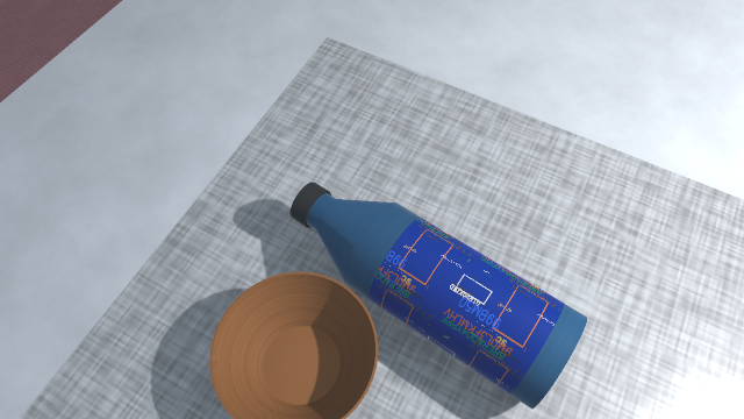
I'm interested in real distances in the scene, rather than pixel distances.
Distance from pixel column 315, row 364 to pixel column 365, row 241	9.2 centimeters
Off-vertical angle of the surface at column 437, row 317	39 deg
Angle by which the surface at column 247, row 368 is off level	54 deg
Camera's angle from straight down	29 deg
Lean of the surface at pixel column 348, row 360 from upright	37 deg
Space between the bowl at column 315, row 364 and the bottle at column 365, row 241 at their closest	0.5 centimeters
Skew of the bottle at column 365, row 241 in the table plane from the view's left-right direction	35 deg
